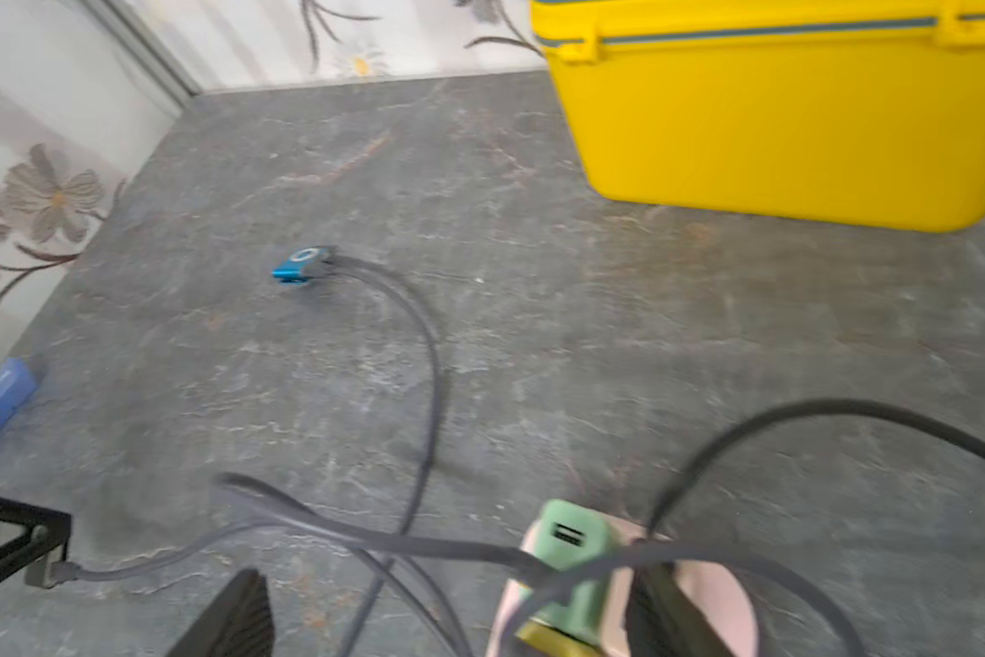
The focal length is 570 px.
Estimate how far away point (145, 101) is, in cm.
77.8
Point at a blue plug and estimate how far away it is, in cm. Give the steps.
Location: (309, 265)
Edge pixels: (274, 277), (333, 255)
Size in pixels = √((333 - 274)² + (277 - 255)²) = 63 px
Actual size ≈ 5.1 cm
Depth = focal length · actual size / size in pixels = 570 · 5.1 / 63 = 46.1 cm
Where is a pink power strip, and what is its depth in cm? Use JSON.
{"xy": [714, 585], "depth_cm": 23.1}
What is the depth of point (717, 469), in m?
0.28
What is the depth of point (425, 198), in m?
0.48
